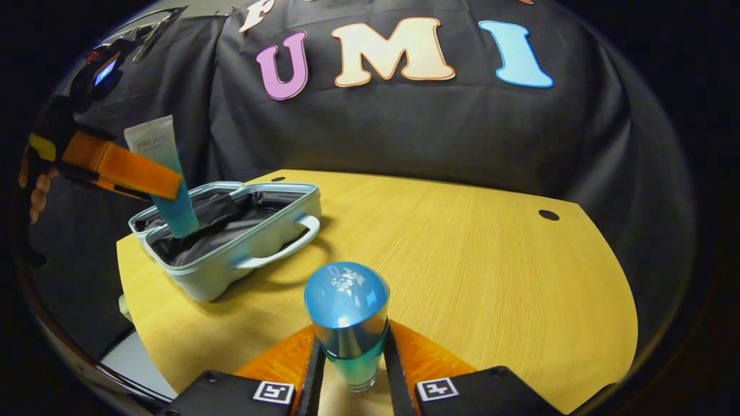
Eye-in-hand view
How much distance lies between the blue-capped bottle at (348, 325) and the spot at pixel (329, 375), point to point?

Close to 0.161 meters.

Is the blue-capped bottle at (348, 325) or is the spot at pixel (240, 253) the farther one from the camera?

The spot at pixel (240, 253) is deeper.

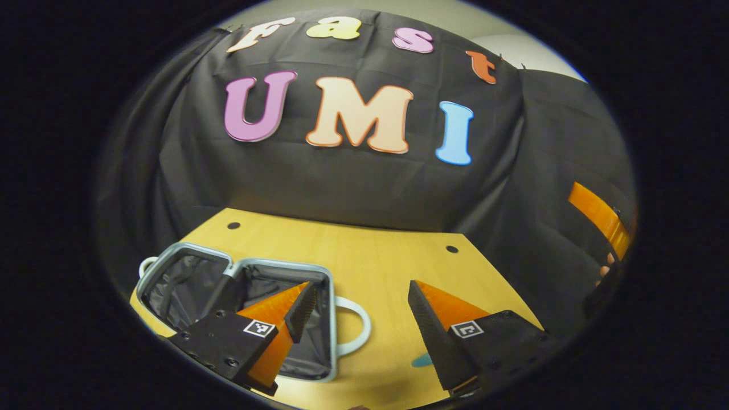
How much distance lies between the spot at pixel (365, 102) and the wooden table at (370, 250), point to point?

Close to 0.542 meters.

Is the spot at pixel (393, 282) or is the wooden table at (370, 250) the farther one from the camera?

The wooden table at (370, 250) is deeper.

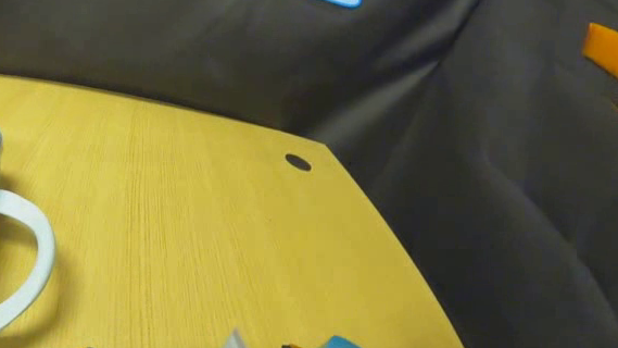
How much distance lies between the spot at pixel (49, 207) and the light wooden tabletop at (174, 218), point to point?

Close to 0.134 meters.

Is the spot at pixel (332, 88) or is the light wooden tabletop at (174, 218) the farther one from the camera?

The spot at pixel (332, 88) is deeper.

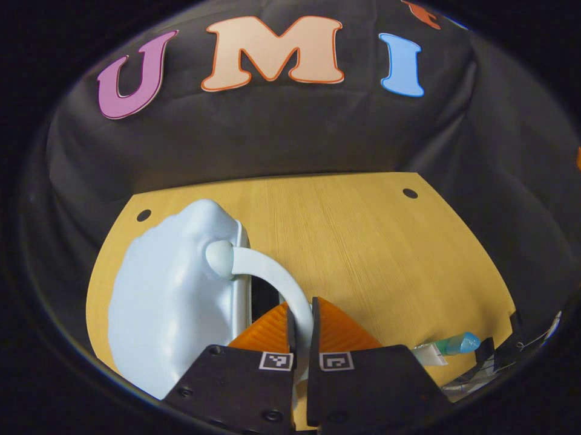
How much distance lies between the spot at pixel (242, 103) and the table at (381, 241), point to point?

Close to 0.492 meters.

Is the spot at pixel (376, 182) or is the spot at pixel (297, 117) the farther one from the camera?

The spot at pixel (376, 182) is deeper.

